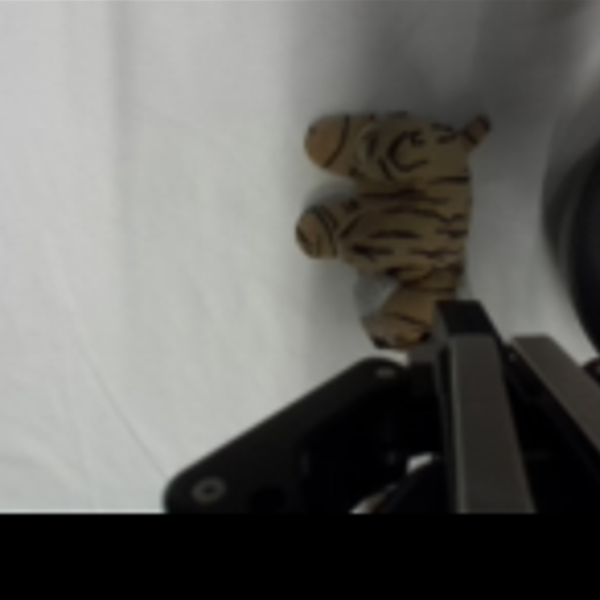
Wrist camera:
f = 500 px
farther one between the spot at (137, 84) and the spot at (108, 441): The spot at (108, 441)
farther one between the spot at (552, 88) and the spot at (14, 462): The spot at (14, 462)
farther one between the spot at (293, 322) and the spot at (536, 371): The spot at (293, 322)
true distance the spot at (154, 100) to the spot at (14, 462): 26.3cm
